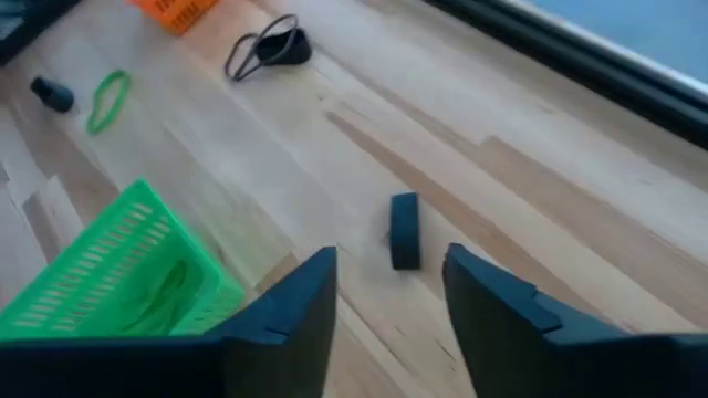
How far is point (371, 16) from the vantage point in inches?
13.09

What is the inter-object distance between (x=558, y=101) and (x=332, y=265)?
0.245 metres

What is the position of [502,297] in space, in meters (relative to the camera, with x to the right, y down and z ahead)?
(0.028, 0.019, 0.070)

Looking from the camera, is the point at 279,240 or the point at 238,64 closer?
the point at 279,240

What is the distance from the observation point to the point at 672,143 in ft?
0.762

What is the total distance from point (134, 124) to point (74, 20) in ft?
0.719

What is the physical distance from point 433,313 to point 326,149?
0.149 m

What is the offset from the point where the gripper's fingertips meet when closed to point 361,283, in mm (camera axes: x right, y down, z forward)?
(-11, 40, 140)

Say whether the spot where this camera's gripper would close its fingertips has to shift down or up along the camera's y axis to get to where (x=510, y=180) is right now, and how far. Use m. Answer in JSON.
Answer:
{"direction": "up", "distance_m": 0.032}

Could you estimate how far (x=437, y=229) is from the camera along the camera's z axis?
0.250 m

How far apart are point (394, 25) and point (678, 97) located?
21.7cm

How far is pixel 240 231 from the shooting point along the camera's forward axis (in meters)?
0.286

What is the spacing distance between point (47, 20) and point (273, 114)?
37.6 cm

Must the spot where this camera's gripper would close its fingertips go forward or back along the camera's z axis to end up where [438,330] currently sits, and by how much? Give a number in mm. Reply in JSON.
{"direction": "forward", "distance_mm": 118}

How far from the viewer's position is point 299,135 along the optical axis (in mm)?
305

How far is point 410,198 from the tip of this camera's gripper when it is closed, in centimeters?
14.0

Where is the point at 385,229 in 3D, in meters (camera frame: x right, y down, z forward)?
(0.017, 0.021, 0.259)

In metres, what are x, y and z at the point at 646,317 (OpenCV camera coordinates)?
(0.163, 0.068, 0.203)

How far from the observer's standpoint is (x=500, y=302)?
0.070 metres

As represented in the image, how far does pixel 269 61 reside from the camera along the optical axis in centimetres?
32.8

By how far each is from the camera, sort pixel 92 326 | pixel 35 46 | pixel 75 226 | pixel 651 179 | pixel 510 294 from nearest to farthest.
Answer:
pixel 510 294
pixel 651 179
pixel 92 326
pixel 75 226
pixel 35 46

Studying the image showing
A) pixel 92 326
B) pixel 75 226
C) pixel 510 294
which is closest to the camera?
pixel 510 294

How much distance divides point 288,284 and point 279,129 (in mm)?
255

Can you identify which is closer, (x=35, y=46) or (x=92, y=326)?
(x=92, y=326)

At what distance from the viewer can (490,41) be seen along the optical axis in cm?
29.2

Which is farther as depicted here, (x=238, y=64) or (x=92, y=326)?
(x=238, y=64)

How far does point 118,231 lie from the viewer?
0.263 metres
